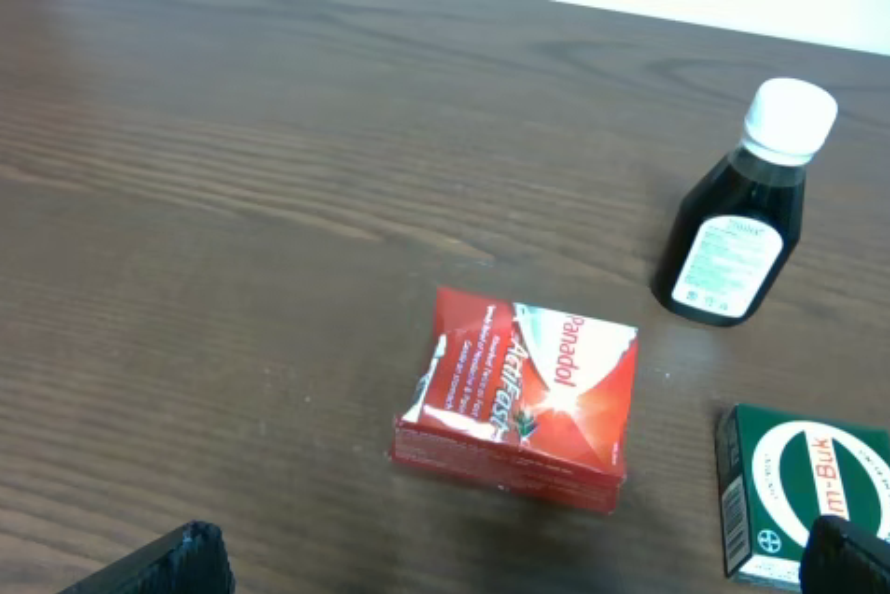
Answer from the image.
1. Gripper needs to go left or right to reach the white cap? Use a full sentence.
Relative to the end effector, the white cap falls on the right.
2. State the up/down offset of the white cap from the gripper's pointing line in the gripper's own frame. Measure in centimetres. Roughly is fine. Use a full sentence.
Viewed through the wrist-mounted camera, the white cap is displaced vertically from the gripper's boresight by 5 centimeters up.
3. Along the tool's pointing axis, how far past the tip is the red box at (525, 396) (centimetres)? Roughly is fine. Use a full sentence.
To be level with the red box at (525, 396), the gripper must still advance 12 centimeters.
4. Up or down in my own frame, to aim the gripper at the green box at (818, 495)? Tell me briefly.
Go down.
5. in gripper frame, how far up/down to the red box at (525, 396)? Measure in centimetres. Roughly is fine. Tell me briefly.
Shift 5 centimeters down.
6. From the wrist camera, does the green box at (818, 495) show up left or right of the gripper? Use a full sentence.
To grasp the green box at (818, 495), the jaws have to slide right.
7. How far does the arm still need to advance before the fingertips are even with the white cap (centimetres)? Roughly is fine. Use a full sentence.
The white cap lies ahead of the gripper tips, along the gripper axis, by 17 centimeters.
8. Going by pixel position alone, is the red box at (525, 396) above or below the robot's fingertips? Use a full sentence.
In the photo, the red box at (525, 396) is above the robot's fingertips.
